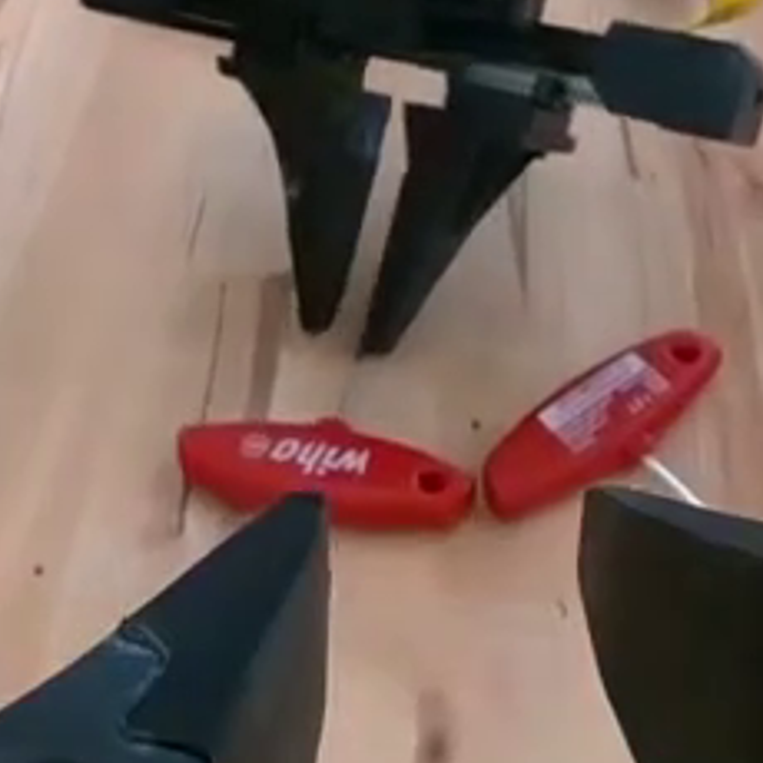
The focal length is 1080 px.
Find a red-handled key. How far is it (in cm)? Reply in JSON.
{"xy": [598, 426], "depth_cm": 27.2}
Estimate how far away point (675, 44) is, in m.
0.246
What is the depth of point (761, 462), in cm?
28.0
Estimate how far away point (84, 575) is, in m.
0.268
